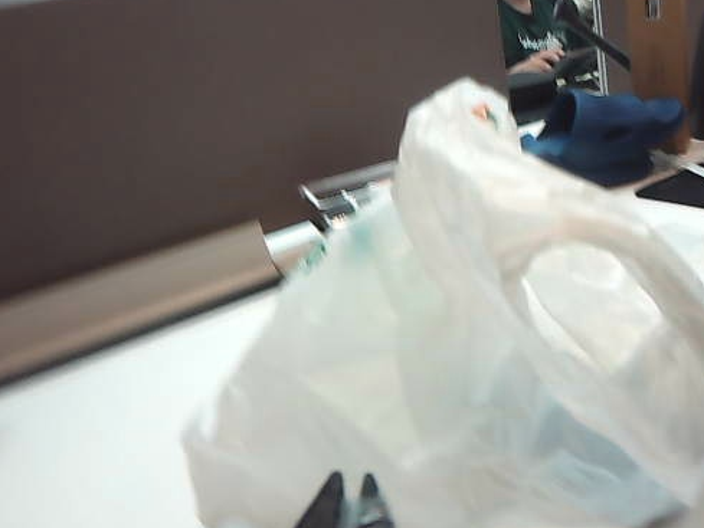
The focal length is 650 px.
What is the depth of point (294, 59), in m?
0.788
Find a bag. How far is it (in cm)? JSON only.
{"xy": [534, 357], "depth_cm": 23.9}
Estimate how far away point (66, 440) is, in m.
0.494
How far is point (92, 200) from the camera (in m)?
0.708
